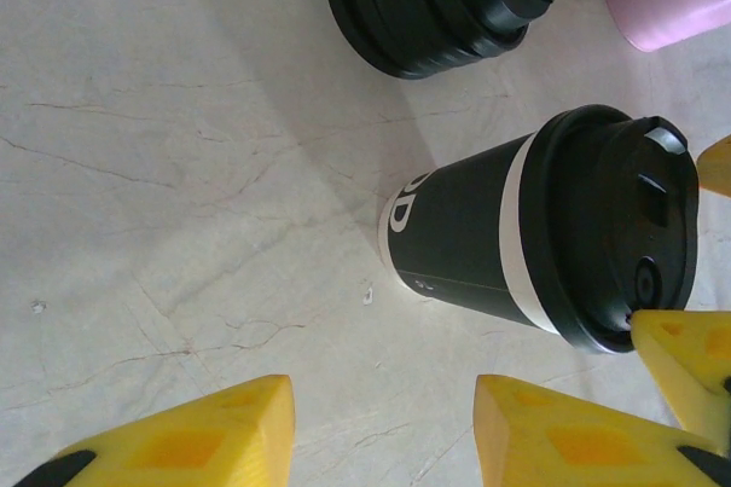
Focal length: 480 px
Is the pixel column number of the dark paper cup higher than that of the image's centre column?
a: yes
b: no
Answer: a
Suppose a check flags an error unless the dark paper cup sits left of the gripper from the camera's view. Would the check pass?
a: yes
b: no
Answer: b
